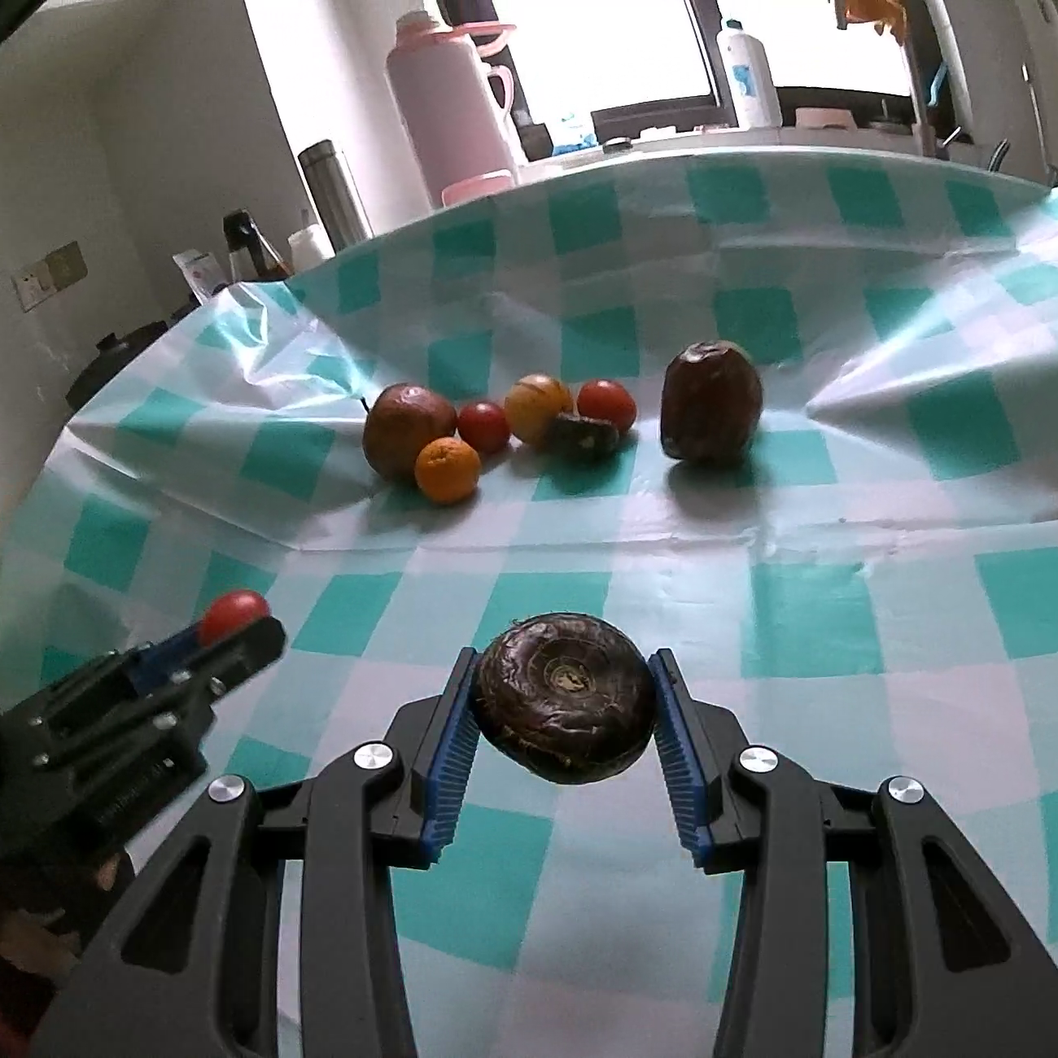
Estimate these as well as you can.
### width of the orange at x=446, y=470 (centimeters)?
4.1 cm

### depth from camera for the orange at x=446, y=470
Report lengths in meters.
0.287 m

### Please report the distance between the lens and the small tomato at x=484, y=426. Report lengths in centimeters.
32.3 cm

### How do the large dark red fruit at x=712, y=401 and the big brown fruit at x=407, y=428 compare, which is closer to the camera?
the large dark red fruit

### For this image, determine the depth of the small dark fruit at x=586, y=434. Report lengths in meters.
0.279 m

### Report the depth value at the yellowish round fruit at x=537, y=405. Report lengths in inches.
11.8 in

